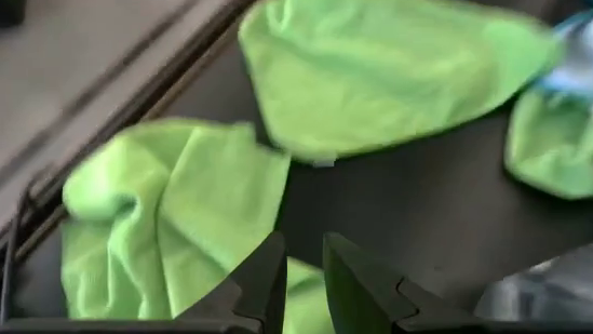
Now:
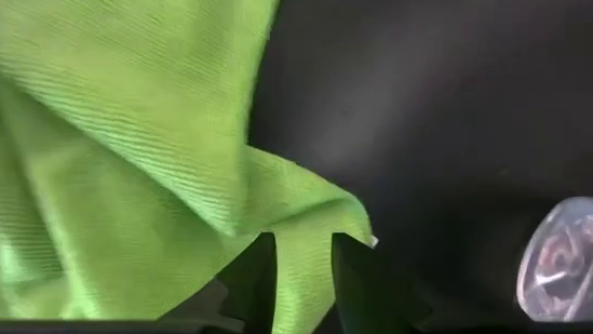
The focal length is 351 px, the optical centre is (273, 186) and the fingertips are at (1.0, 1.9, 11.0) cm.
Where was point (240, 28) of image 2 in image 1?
[267, 201]
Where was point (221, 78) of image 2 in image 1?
[257, 222]
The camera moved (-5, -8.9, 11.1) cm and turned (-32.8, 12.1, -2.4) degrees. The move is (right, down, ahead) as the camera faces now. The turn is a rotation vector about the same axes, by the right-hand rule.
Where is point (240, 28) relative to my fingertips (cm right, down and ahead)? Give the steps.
Same point in image 1: (267, 201)
Lens distortion: small
With the camera's turn undone = (267, 201) rotated by (32.8, -12.1, 2.4) degrees = (186, -26)
Disparity in x = 186 - 240 = -54 px
Pixels from centre = 186 - 273 = -87 px
Depth = (focal length * move right - pixels from centre * move ahead) / disparity = (351 * (-5) - (-87) * 11.1) / (-54) = (-1755 - (-965.7)) / (-54) = -789.3 / (-54) = 14.6 cm
Right of the camera = (x - centre x) * depth / focal length = (240 - 273) * 14.6 / 351 = -1.4 cm
Down from the camera = (y - centre y) * depth / focal length = (28 - 186) * 14.6 / 351 = -6.6 cm
Offset = (right, down, depth) - fingertips = (-1.4, -6.6, 14.6) - (1.0, 1.9, 11.0) = (-2.4, -8.5, 3.6) cm
Would closing now pinch that exact spot? no
